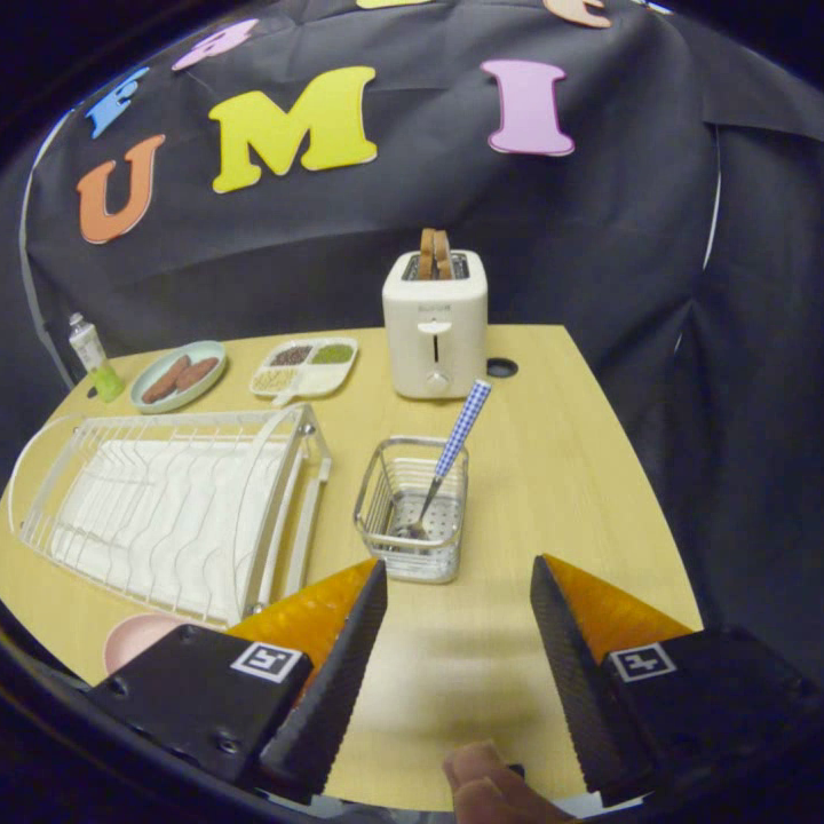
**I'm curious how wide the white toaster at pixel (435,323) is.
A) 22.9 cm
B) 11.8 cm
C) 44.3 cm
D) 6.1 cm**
B) 11.8 cm

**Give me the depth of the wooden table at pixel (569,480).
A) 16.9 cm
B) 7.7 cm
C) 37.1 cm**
C) 37.1 cm

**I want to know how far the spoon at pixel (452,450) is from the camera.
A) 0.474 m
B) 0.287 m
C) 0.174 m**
B) 0.287 m

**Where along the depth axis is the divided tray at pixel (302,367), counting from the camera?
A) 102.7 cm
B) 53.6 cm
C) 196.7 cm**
B) 53.6 cm

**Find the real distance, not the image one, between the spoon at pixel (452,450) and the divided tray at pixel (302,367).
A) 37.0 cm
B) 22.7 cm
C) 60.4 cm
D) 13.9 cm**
A) 37.0 cm

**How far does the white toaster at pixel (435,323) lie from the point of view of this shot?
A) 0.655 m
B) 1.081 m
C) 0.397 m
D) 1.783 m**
C) 0.397 m

